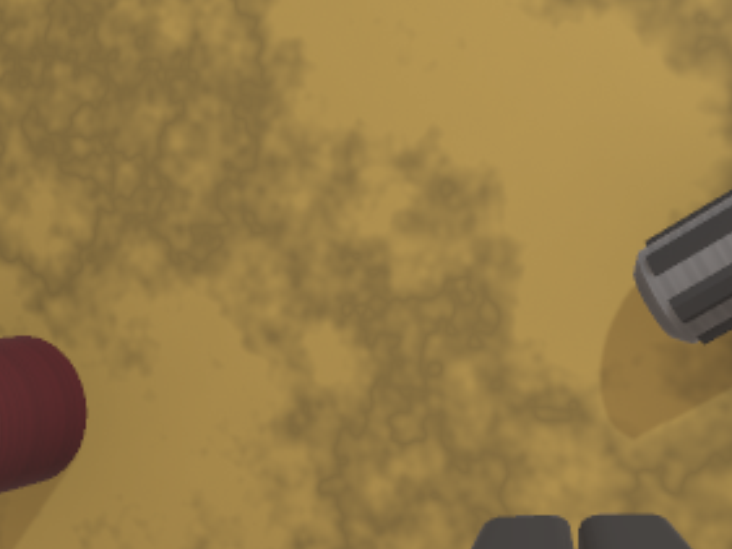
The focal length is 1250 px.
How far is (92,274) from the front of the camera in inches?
13.10

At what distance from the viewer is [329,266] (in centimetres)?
30.5

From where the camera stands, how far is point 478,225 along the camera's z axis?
0.289 meters

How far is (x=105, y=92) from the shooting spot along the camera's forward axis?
1.081ft

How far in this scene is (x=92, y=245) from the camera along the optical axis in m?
0.333

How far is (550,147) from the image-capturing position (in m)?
0.281

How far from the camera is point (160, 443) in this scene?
0.326 metres

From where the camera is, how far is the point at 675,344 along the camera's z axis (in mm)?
271
